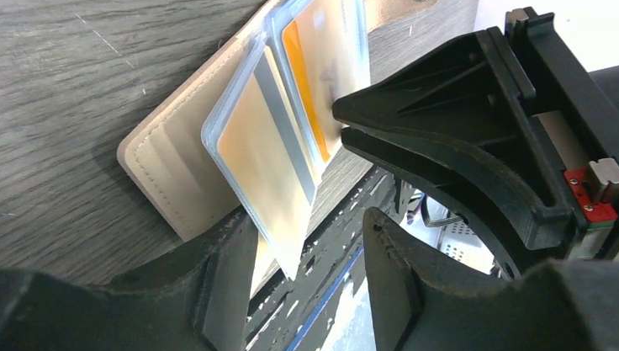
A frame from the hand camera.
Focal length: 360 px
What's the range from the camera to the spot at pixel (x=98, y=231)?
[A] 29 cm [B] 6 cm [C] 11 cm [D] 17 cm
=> [C] 11 cm
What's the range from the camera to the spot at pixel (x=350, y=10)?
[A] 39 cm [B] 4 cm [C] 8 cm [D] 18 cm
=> [D] 18 cm
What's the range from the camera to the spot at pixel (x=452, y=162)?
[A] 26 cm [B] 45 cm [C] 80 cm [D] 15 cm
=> [D] 15 cm
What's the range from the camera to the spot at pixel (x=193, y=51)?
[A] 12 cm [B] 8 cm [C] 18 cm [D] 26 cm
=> [A] 12 cm
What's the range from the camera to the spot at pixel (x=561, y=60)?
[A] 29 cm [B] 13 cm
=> [B] 13 cm
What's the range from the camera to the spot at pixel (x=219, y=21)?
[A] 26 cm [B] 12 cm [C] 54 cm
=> [B] 12 cm
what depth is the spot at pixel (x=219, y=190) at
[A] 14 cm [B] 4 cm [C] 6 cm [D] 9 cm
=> [A] 14 cm
